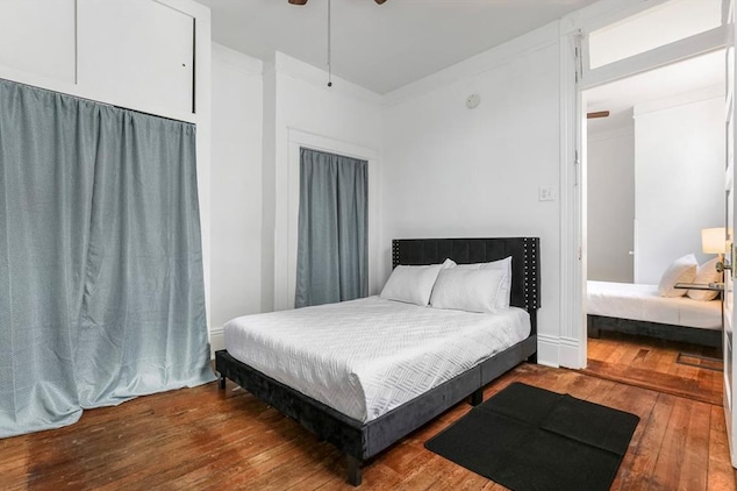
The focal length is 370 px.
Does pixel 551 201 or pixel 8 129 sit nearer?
pixel 8 129

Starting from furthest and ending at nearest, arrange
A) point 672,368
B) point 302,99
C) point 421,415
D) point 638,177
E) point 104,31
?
point 638,177
point 302,99
point 672,368
point 104,31
point 421,415

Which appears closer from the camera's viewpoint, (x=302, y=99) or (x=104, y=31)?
(x=104, y=31)

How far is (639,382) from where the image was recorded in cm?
268

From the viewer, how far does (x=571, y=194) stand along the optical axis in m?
2.97

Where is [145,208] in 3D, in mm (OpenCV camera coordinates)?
(-1552, -255, 2557)

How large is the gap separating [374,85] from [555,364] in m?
3.41

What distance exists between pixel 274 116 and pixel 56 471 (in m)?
3.00

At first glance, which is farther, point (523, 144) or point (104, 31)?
point (523, 144)

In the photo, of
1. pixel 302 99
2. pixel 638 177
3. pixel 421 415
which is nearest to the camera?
pixel 421 415

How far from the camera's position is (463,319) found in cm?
261

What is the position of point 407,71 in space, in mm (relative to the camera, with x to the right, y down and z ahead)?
(414, -1846, 3895)

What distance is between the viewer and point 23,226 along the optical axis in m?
2.10

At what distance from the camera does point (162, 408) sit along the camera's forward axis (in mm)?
2318

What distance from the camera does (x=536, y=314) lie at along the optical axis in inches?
125

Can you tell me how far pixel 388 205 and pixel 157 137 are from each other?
2569 millimetres

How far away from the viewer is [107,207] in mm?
2422

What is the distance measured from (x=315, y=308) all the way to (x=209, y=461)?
1.39m

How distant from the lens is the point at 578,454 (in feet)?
5.87

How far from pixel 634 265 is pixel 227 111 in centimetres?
552

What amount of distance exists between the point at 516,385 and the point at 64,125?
135 inches

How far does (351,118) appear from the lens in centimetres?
422

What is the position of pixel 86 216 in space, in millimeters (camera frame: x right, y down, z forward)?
(-1775, -179, 2309)
